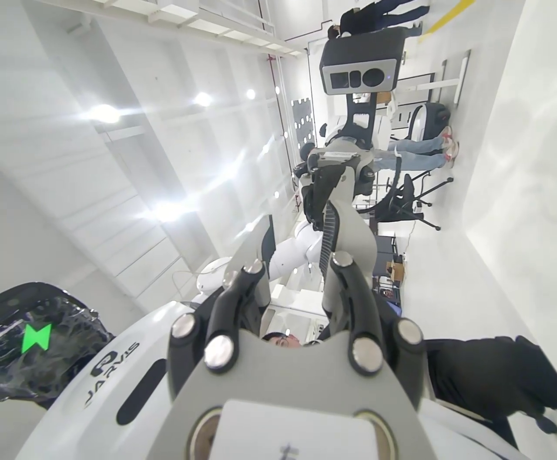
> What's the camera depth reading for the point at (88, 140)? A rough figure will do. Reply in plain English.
From where the picture was taken, the point at (88, 140) is about 3.4 m away.
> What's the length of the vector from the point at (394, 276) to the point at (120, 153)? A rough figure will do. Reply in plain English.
Between the point at (394, 276) and the point at (120, 153), the distance is 6.1 m.
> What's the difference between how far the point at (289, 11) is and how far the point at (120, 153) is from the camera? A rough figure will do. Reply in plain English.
Depth-wise, the point at (289, 11) exceeds the point at (120, 153) by 1.9 m.
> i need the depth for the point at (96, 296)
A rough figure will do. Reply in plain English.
In this image, the depth of the point at (96, 296) is roughly 3.5 m.
